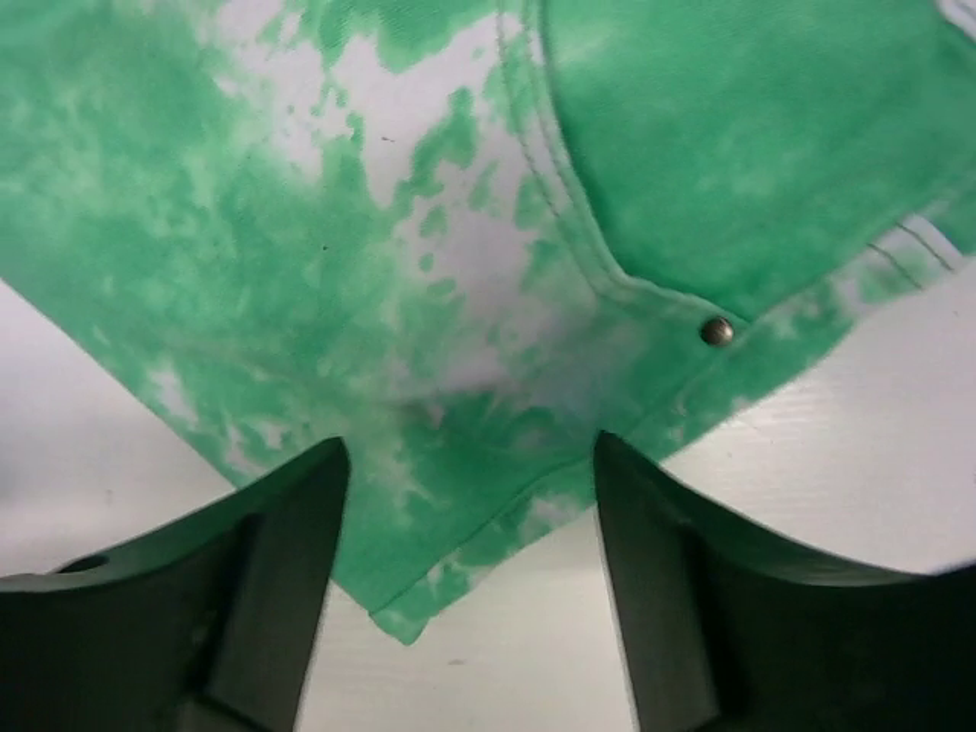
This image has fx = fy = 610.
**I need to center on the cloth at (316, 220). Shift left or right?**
Left.

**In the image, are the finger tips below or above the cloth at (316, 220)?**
Below.

